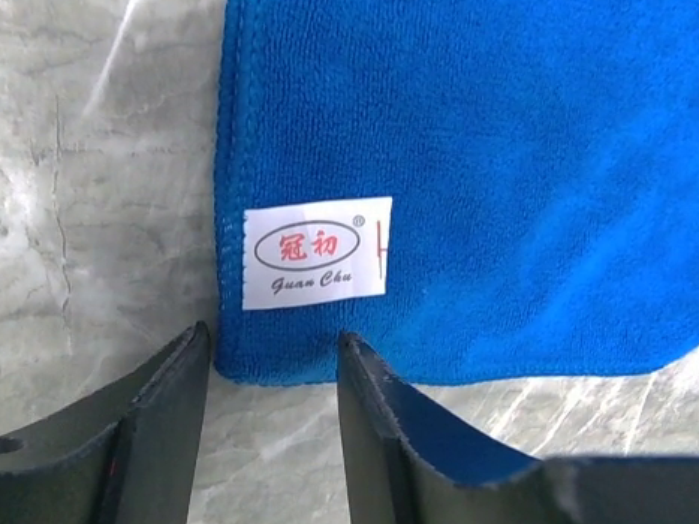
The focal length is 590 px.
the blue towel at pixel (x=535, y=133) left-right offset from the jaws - right by 71 mm
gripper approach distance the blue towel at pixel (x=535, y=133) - 50 mm
